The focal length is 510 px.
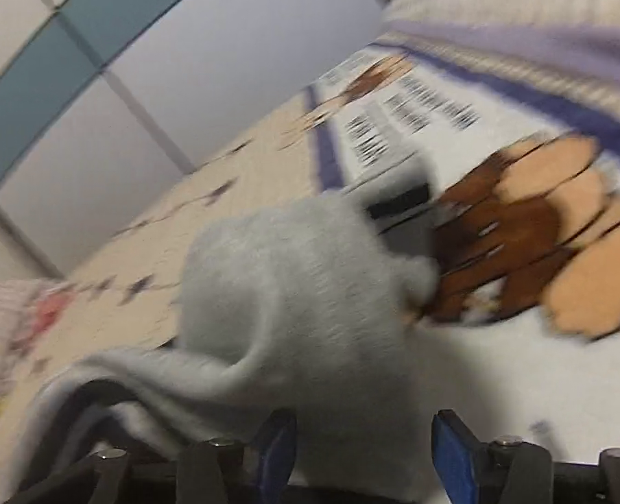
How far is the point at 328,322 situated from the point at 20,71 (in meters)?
1.93

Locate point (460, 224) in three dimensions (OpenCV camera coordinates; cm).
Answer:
(7.9, -1.5, 26.0)

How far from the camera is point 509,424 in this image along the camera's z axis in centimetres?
15.4

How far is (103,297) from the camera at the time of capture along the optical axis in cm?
84.4

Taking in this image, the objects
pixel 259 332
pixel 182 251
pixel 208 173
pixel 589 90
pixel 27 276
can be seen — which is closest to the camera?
pixel 259 332

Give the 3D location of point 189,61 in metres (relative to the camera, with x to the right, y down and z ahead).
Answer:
(-0.406, -0.634, 1.581)

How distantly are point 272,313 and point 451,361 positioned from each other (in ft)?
0.33

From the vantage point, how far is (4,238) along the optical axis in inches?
72.68

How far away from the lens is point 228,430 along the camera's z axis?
0.13 m

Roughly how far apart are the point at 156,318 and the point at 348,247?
1.521 ft

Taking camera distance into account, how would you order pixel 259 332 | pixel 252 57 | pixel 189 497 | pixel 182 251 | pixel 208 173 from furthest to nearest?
pixel 252 57 > pixel 208 173 > pixel 182 251 > pixel 259 332 > pixel 189 497

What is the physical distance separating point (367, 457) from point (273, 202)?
460 mm

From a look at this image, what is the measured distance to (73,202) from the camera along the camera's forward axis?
1.80 metres

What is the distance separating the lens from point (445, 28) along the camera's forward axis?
635 millimetres

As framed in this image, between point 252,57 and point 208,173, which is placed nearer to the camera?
point 208,173

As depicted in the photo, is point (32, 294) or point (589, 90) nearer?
point (589, 90)

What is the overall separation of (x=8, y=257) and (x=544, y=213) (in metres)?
2.08

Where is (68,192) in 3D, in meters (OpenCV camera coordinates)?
(-0.922, -0.240, 1.782)

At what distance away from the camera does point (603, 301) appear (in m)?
0.16

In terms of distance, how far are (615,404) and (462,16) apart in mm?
562

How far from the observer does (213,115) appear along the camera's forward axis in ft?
5.46

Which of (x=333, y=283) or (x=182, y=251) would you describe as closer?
(x=333, y=283)

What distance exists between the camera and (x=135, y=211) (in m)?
1.82
